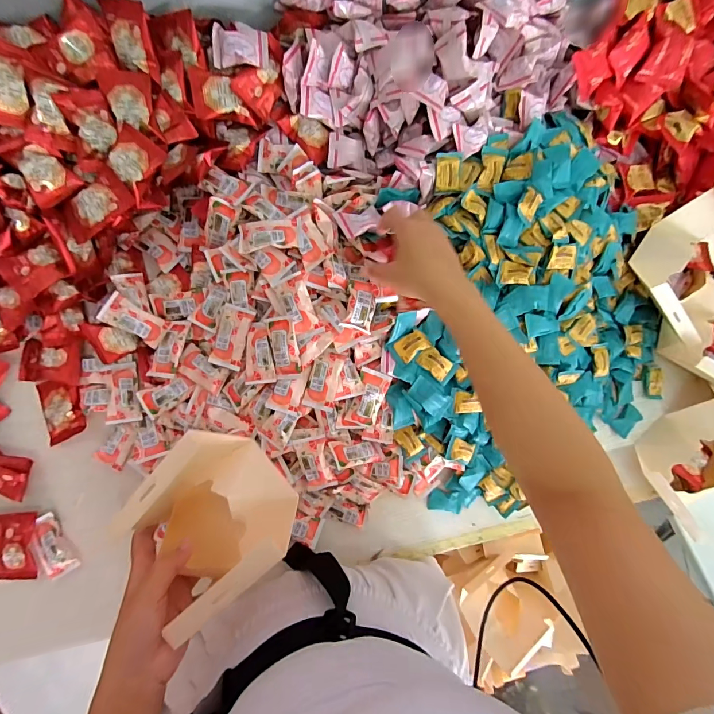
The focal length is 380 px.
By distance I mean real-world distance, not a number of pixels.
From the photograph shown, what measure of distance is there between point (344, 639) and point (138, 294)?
44.2 cm

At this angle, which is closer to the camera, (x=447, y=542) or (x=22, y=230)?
(x=22, y=230)

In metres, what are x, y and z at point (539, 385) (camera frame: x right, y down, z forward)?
(0.150, 0.023, 0.311)

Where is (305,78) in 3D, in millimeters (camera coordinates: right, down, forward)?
(-59, -319, 434)

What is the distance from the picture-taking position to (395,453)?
20.27 inches

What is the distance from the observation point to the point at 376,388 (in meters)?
0.48

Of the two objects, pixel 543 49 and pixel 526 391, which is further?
pixel 543 49

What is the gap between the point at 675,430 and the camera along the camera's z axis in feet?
1.90

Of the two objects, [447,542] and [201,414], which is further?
[447,542]

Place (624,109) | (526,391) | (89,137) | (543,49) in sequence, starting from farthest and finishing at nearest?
(624,109) > (543,49) > (89,137) > (526,391)

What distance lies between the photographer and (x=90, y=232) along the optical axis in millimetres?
423

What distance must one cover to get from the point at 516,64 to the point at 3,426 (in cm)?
76.6

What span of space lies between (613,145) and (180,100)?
567 millimetres

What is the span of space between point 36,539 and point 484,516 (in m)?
0.57

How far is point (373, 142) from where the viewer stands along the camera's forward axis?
48.8cm

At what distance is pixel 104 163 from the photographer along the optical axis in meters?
0.44

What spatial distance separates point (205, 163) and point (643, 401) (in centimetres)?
70.5

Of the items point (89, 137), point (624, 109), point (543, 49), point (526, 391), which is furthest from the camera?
point (624, 109)

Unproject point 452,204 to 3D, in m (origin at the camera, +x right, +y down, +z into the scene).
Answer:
(0.118, -0.190, 0.470)

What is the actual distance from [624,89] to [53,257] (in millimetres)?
755

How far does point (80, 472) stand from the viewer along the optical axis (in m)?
0.47

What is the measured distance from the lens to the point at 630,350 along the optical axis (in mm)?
564

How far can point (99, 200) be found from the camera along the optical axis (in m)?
0.42
